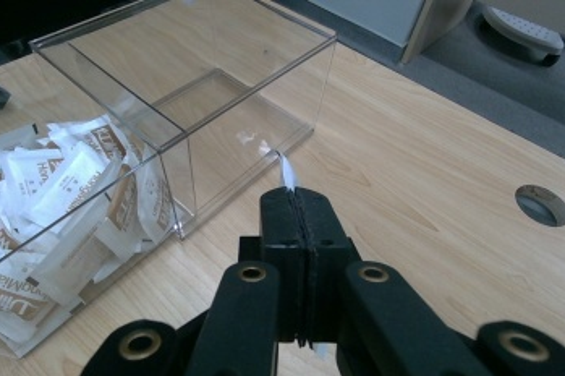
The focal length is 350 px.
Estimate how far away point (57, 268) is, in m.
0.212
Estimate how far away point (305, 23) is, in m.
0.309
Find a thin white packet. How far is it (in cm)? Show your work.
Location: (63, 190)
Edges: (36, 222), (96, 154)
Size in the image = √((96 − 36)² + (222 − 154)²) = 91 px
Physical size ≈ 6.3 cm
Depth = focal length × physical size / size in the image = 350 × 6.3 / 91 = 24.2 cm
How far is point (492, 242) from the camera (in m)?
0.312
